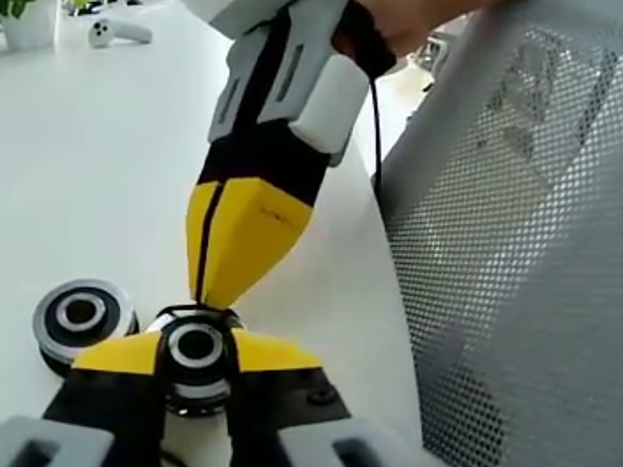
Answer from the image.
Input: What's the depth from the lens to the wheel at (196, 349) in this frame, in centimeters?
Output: 12.7 centimeters.
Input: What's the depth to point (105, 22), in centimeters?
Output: 54.0 centimeters.
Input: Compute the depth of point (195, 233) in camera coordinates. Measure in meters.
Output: 0.144 meters.
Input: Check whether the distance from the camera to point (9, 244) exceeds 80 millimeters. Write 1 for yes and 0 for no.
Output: 1
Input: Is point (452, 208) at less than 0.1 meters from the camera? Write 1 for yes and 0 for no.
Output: 0
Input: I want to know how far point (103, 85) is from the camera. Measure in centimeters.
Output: 37.7 centimeters.
